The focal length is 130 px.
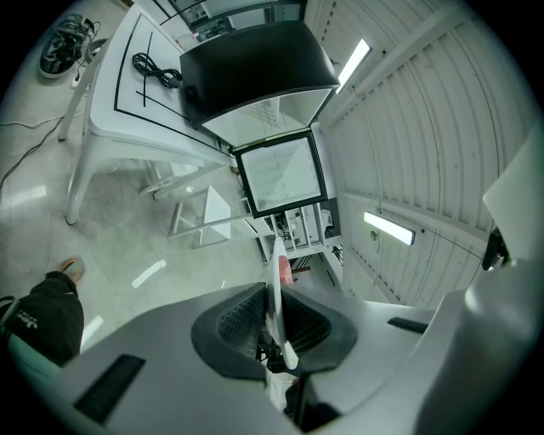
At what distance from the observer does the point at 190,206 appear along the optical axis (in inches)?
51.66

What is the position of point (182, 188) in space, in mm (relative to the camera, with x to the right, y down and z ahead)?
(-974, -348, 1236)

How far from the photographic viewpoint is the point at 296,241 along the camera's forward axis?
358.3cm

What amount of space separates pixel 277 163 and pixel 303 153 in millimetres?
155

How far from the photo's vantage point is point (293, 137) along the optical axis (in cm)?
63.1

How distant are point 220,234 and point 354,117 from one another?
3.250m

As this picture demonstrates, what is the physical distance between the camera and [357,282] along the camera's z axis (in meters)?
3.463

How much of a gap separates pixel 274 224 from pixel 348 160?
2561mm

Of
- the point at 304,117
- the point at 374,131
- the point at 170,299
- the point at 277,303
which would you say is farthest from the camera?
the point at 374,131

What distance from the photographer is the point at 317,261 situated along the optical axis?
5392 mm

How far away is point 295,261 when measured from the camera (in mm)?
5656

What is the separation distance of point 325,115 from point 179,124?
12.710 ft

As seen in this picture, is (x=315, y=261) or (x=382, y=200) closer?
(x=382, y=200)

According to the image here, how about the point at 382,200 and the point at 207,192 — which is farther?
the point at 382,200

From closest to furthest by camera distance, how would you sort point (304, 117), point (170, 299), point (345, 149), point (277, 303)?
point (277, 303) < point (304, 117) < point (170, 299) < point (345, 149)

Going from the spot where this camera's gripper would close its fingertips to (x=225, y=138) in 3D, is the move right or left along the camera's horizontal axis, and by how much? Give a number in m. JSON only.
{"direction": "left", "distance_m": 0.213}

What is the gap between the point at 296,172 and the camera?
69.2 cm

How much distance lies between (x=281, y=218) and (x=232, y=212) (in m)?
1.782

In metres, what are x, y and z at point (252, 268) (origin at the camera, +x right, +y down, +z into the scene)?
(-0.410, 1.047, 2.677)

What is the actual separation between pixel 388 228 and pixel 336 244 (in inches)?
92.72

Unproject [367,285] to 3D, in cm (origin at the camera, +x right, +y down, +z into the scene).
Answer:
(266.7, 180.8, 285.0)

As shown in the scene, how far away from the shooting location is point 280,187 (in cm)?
71.9

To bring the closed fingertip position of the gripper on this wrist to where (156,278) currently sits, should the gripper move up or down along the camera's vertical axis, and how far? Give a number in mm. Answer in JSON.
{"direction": "down", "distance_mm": 378}

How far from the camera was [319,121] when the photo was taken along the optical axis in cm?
309.7

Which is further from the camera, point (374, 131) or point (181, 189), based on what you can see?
point (374, 131)

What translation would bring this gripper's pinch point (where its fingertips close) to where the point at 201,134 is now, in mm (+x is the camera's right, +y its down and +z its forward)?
(-269, -375, 291)

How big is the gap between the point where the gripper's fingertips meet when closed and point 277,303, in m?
0.023
